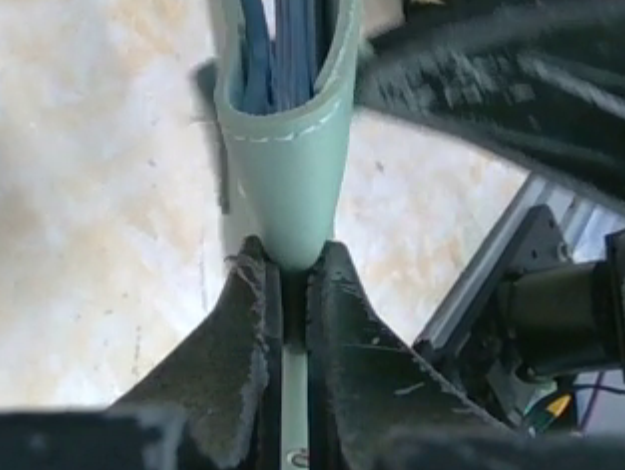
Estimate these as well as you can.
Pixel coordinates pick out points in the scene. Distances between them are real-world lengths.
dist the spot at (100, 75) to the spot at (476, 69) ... 18.9 cm
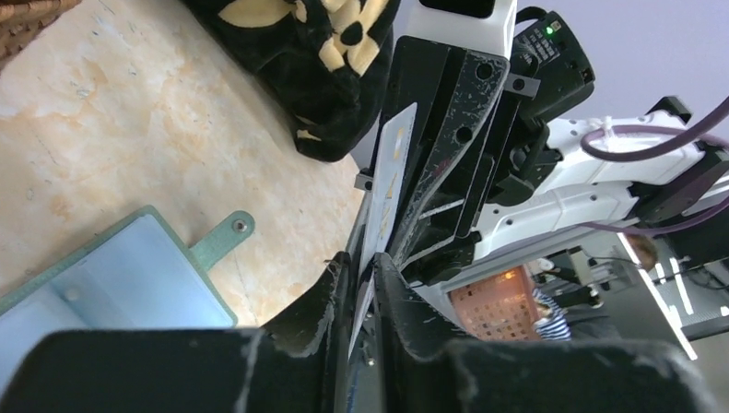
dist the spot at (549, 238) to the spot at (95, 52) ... 76.8 cm
